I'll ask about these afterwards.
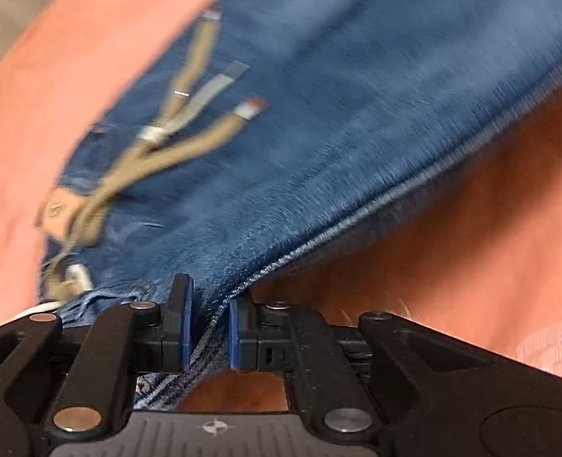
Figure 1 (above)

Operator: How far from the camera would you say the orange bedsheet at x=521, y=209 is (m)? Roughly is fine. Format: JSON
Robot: {"estimate_m": 0.25}
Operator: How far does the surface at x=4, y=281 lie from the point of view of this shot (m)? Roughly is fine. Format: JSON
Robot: {"estimate_m": 0.43}
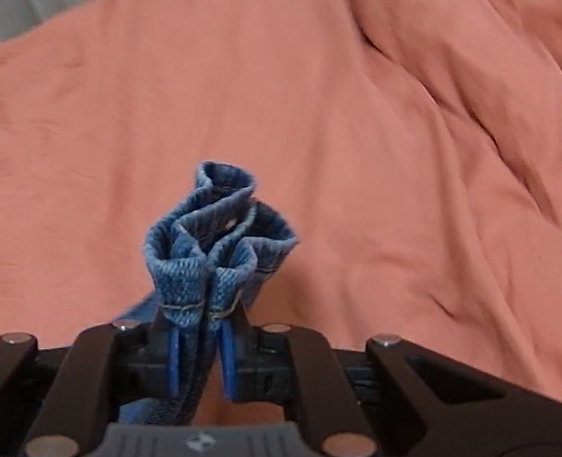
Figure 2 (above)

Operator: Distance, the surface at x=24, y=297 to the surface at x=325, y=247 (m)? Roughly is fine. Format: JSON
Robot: {"estimate_m": 0.24}
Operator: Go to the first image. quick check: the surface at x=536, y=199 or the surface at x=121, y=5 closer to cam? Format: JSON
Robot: {"estimate": "surface at x=536, y=199"}
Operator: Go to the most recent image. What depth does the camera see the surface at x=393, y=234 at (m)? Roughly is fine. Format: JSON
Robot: {"estimate_m": 0.35}
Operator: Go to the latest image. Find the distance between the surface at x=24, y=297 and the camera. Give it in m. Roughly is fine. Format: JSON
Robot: {"estimate_m": 0.36}
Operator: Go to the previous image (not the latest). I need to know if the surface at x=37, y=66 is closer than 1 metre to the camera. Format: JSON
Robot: {"estimate": true}
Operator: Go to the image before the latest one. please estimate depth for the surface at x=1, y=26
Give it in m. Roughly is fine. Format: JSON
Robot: {"estimate_m": 1.22}
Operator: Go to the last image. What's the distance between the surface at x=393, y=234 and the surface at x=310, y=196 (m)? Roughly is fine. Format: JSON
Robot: {"estimate_m": 0.07}
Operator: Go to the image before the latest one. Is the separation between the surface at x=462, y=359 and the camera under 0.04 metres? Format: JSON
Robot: {"estimate": false}
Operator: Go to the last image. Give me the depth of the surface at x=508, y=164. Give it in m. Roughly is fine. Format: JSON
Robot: {"estimate_m": 0.35}
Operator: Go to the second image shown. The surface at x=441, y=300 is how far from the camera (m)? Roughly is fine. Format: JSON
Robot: {"estimate_m": 0.31}
